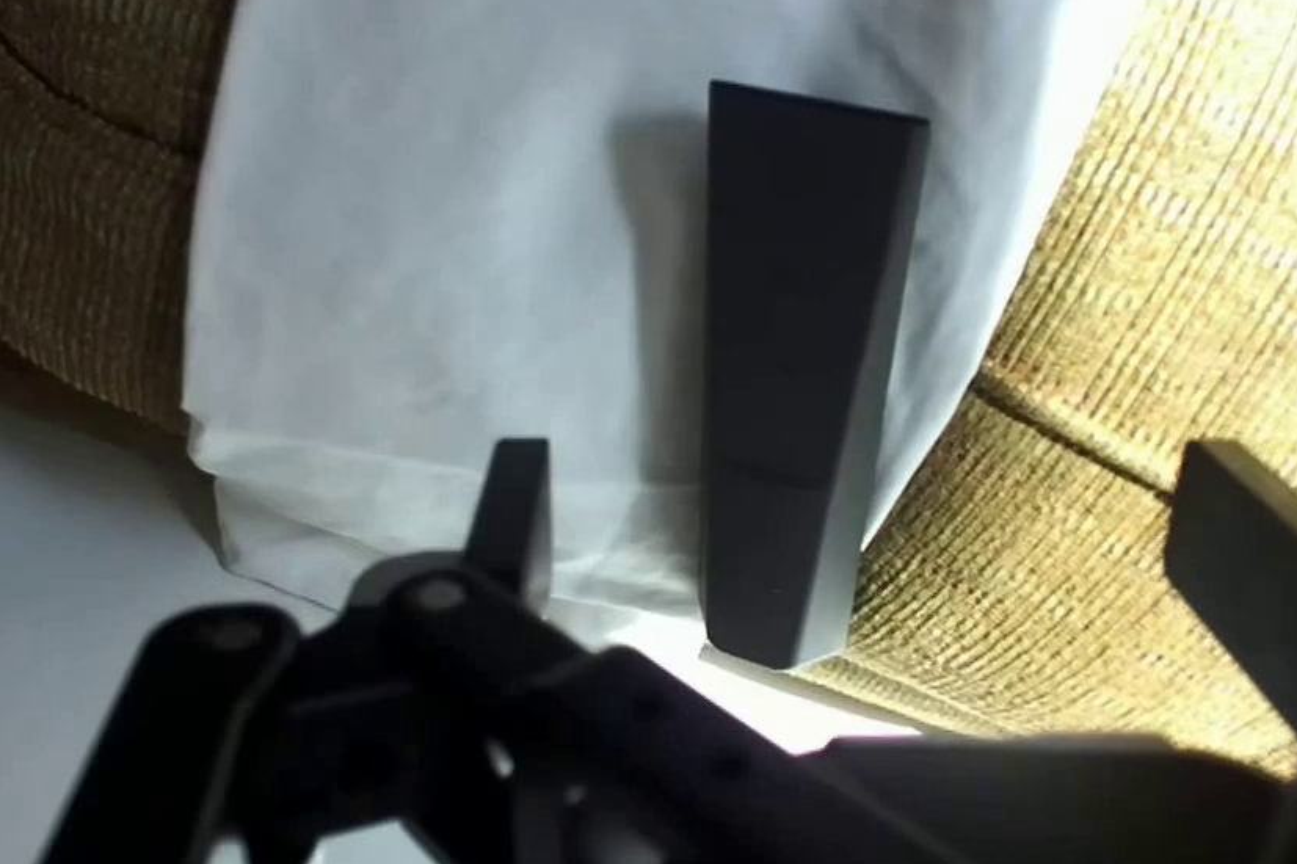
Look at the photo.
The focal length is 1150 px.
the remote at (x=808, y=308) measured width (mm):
43
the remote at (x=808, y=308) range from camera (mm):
254
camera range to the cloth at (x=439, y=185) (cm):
26.3
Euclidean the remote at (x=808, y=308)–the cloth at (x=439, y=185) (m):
0.088
